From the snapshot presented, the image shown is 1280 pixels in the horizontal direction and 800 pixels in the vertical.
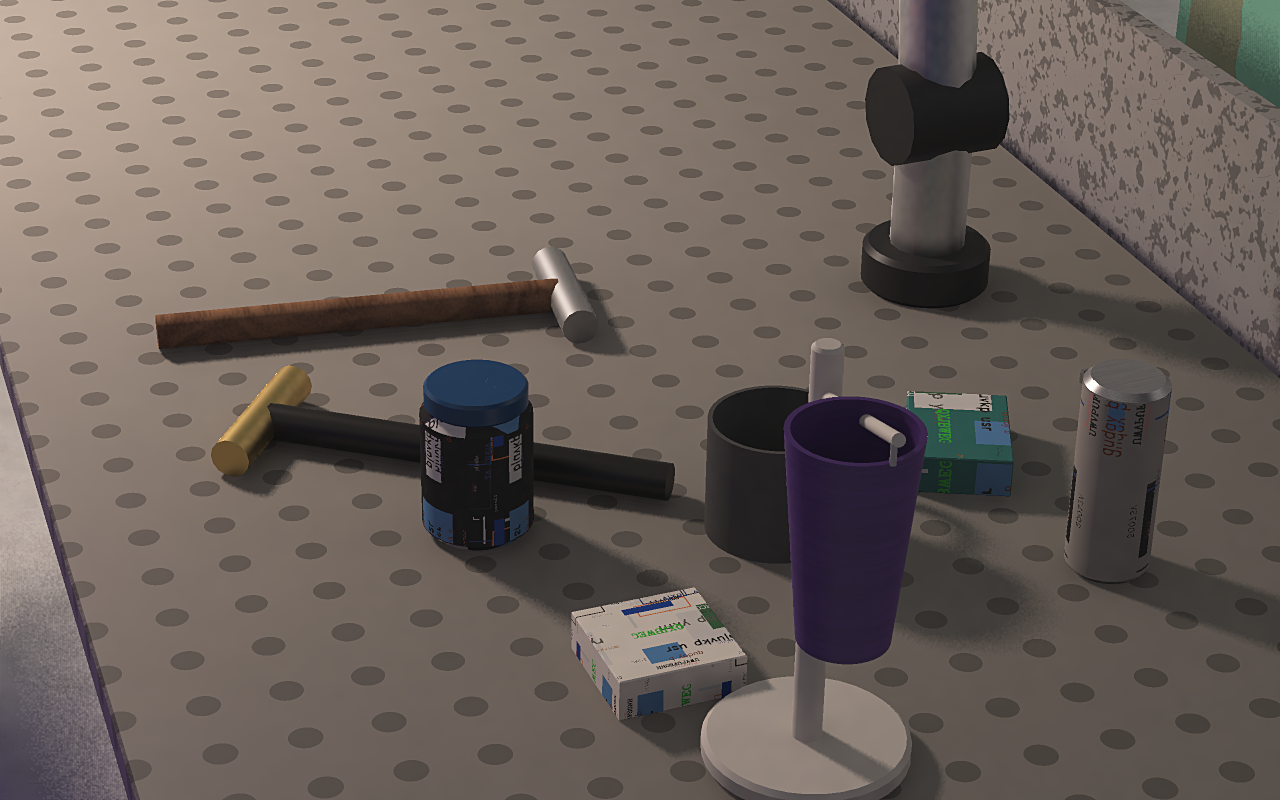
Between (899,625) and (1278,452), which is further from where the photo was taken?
(1278,452)

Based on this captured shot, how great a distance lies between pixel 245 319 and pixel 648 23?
734mm

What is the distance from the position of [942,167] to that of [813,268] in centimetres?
14.6

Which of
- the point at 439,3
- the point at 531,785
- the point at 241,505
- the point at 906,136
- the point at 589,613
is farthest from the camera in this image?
the point at 439,3

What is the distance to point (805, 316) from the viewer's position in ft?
6.35

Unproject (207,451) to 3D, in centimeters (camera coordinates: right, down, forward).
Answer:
(-28.9, 3.4, 174.5)

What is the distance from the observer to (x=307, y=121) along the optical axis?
2250mm

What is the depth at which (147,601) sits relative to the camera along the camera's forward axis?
1.58m

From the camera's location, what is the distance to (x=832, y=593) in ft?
4.02

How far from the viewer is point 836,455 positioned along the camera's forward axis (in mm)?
1252

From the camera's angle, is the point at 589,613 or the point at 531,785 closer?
the point at 531,785

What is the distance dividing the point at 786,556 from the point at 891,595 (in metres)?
0.39

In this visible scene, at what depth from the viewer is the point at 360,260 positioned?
2008 millimetres

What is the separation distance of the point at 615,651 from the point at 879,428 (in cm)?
34.6

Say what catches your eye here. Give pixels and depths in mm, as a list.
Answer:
- box (965,443): 1715 mm
- hammer (395,310): 1893 mm

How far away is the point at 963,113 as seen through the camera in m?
1.89

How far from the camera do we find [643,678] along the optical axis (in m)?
1.47

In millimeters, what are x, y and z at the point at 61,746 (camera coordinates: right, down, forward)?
(-652, 391, 2944)
